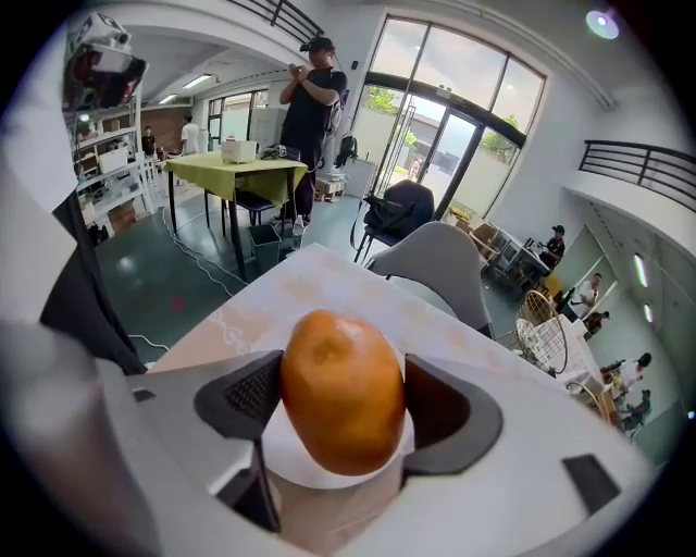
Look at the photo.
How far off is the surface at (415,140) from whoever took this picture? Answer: 270.8cm
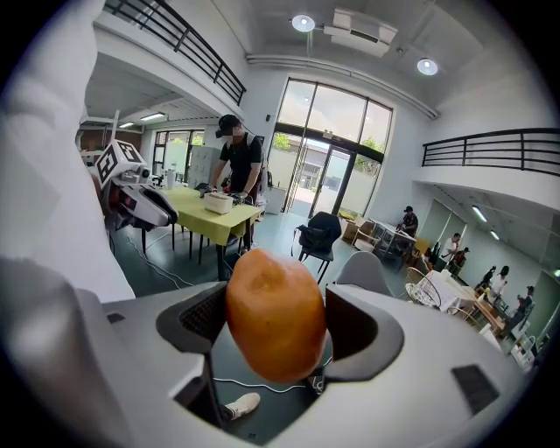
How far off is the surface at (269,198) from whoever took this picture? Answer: 372.5cm
